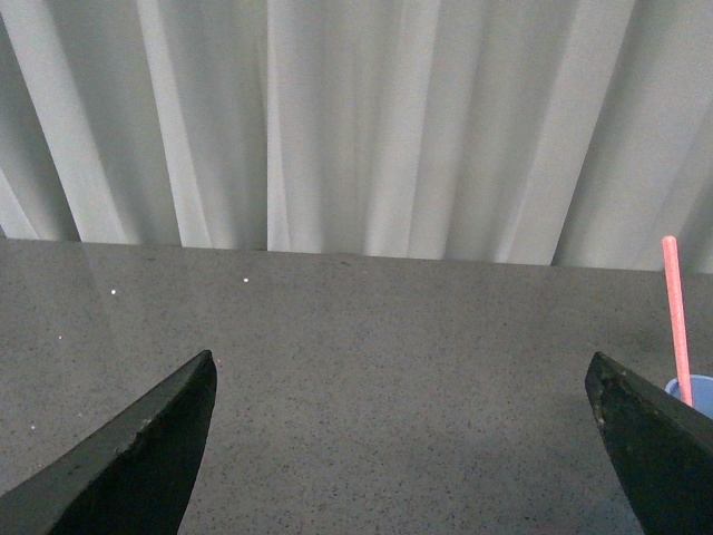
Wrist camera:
[request] Compute the depth of the cup in camera coordinates.
[reply] 34.0 cm
[request] Report the horizontal and vertical correction that brings the gripper in line with the cup.
[reply] 25.9 cm to the right, 17.4 cm down
